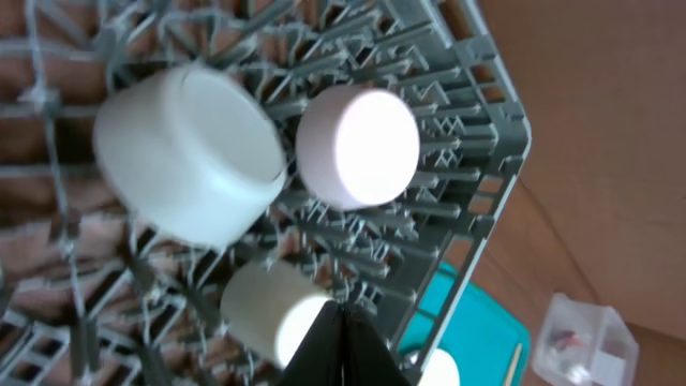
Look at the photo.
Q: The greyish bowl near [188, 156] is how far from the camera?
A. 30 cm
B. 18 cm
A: B
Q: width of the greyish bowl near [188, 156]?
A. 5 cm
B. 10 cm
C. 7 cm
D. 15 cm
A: B
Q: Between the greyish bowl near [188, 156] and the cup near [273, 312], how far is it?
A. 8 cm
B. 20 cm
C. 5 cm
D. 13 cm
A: D
